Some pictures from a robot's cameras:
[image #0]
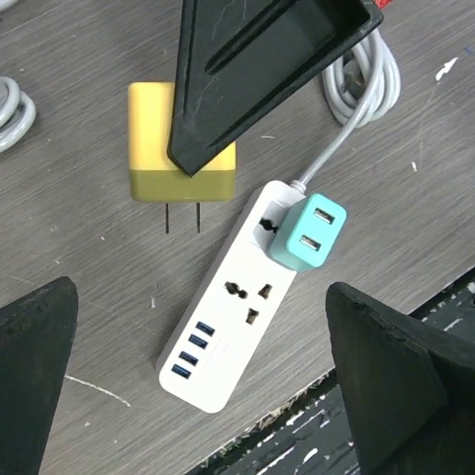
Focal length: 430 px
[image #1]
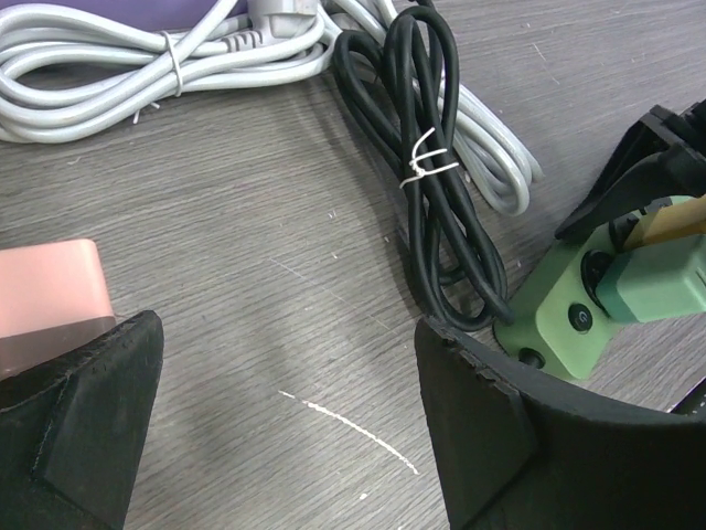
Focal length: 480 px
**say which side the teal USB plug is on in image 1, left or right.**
Right.

